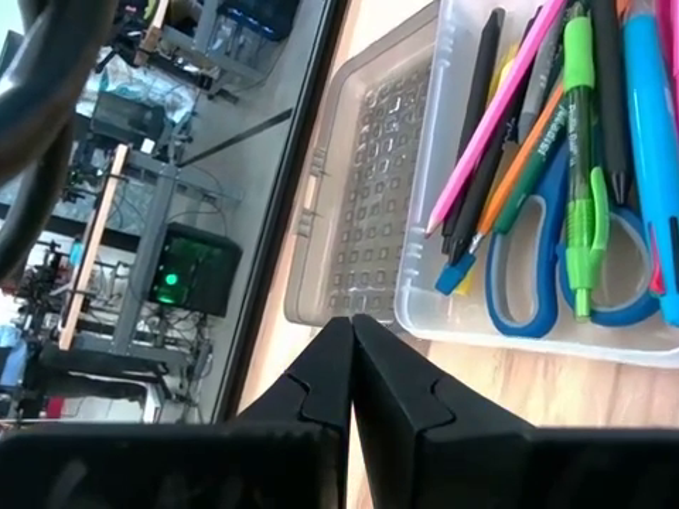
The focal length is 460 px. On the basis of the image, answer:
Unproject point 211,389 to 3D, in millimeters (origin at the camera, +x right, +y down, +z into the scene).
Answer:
(-790, 831, 2762)

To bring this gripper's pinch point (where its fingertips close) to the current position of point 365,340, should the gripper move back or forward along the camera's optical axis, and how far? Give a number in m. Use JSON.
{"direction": "back", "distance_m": 0.019}

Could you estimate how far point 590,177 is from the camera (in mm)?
183

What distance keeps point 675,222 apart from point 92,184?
360.6 centimetres

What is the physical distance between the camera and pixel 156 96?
3883 mm

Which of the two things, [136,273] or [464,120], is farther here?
[136,273]

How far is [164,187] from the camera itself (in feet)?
9.606

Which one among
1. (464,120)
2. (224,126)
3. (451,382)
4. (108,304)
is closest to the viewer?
(451,382)

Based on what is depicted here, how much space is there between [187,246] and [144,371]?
1.093m

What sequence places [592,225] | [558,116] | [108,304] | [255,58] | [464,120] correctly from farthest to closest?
[255,58]
[108,304]
[464,120]
[558,116]
[592,225]

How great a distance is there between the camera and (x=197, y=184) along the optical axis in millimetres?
3222

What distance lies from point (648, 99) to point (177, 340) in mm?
3357

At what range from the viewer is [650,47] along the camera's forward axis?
0.616ft

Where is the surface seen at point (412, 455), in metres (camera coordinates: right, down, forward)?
(0.010, 0.027, 0.062)

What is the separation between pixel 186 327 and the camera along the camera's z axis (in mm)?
3188

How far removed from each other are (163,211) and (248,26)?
1.429m

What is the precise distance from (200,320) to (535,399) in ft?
10.461

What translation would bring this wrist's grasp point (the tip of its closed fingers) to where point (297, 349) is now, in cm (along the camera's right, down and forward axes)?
(-3.9, 6.0, 27.2)

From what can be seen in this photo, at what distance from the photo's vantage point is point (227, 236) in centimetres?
299.4

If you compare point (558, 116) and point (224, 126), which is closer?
point (558, 116)

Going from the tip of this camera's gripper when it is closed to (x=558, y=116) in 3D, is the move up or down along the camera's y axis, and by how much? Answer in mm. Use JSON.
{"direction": "up", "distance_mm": 81}

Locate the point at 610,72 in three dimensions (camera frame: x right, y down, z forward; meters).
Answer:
(0.109, -0.074, 0.192)

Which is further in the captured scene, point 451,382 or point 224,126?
point 224,126

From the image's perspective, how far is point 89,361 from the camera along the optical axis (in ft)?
9.701

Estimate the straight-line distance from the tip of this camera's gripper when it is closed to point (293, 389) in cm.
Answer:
4.2

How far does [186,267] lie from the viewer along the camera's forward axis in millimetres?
2761
